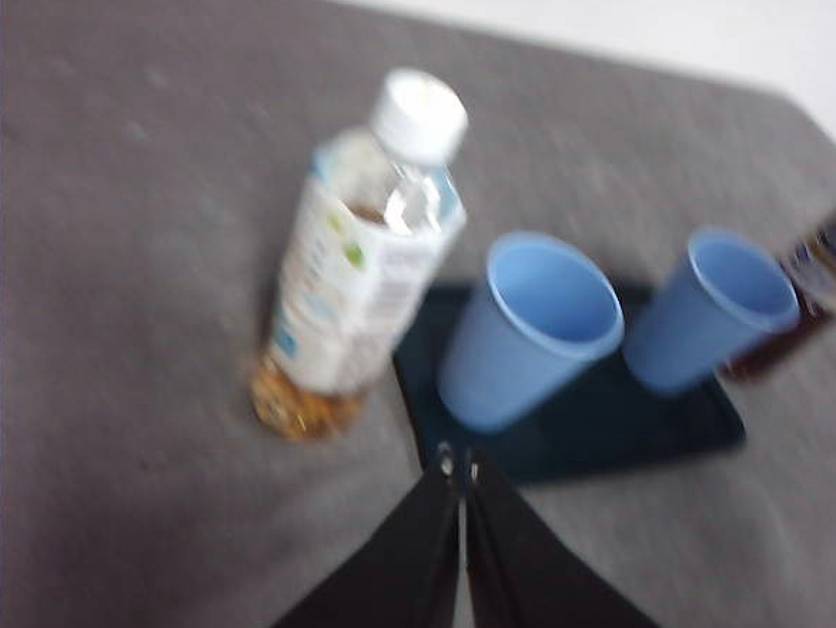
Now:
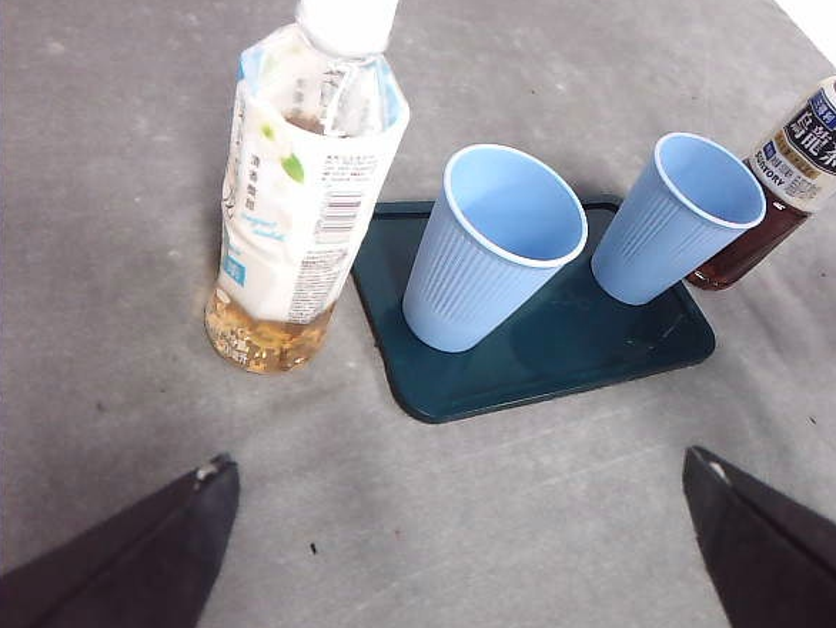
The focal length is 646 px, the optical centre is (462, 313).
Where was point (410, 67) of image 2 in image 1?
[456, 160]
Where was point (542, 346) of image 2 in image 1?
[572, 432]
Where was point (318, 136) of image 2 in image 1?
[379, 228]
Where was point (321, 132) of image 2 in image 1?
[382, 225]
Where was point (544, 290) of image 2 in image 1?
[578, 378]
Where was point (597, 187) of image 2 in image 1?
[630, 277]
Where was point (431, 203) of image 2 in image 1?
[470, 285]
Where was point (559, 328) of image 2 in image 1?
[590, 416]
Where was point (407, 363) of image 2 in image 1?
[438, 440]
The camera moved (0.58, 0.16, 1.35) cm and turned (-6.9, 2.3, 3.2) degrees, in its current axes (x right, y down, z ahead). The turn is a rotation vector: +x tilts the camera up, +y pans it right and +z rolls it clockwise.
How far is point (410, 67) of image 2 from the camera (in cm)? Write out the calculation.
In image 1: (456, 160)
Lens distortion: small
With the camera's turn undone = (456, 160) rotated by (6.9, -2.3, -3.2) degrees = (418, 76)
Shift in y = 76 - 67 = 9 px, too small to triangulate
Depth by eye ≈ 56.3 cm
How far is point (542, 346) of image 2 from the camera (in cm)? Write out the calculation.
In image 1: (572, 432)
Lens distortion: small
With the camera's turn undone = (572, 432) rotated by (6.9, -2.3, -3.2) degrees = (548, 347)
Shift in x = 548 - 542 = 6 px, too small to triangulate
Depth by eye ≈ 43.9 cm
